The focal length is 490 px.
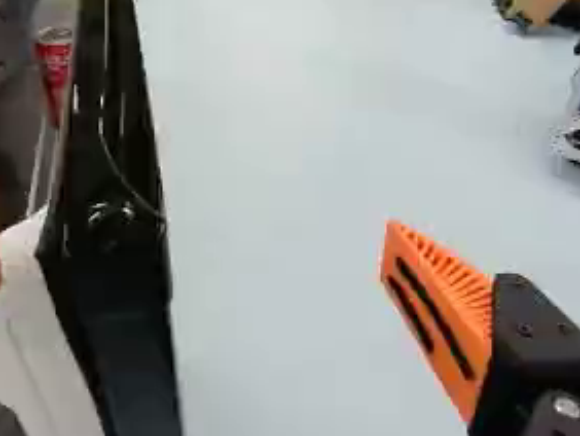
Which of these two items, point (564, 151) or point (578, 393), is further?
point (564, 151)

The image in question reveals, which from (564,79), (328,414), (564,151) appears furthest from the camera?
(564,79)

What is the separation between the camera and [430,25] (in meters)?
2.216

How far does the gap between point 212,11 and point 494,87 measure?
123.3 centimetres

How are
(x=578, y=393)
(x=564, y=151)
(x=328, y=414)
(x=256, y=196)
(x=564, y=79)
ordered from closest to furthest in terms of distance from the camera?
(x=578, y=393), (x=328, y=414), (x=256, y=196), (x=564, y=151), (x=564, y=79)

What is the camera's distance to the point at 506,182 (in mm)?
1472

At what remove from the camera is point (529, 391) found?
0.436ft

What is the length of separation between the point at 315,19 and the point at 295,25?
0.111 meters

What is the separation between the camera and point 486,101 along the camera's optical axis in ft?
5.812

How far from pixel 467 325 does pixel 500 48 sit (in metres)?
2.218

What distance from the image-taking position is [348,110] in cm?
165.3

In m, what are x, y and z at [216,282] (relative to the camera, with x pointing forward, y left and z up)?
(1.098, 0.162, -0.138)

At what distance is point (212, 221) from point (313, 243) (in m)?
0.247

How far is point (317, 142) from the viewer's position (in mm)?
1501

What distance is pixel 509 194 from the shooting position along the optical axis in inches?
56.45

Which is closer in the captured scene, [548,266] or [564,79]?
[548,266]

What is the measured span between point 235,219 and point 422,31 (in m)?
1.415

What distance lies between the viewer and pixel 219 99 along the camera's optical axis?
64.47 inches

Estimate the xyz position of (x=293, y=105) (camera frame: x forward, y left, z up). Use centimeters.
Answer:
(164.4, -1.0, 37.7)

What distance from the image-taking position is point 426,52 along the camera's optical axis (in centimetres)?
201.8

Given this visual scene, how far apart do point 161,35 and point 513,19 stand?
1543 mm

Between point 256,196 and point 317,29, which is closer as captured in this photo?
point 256,196

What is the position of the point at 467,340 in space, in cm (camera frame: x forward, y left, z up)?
(14.4, -4.4, -3.0)
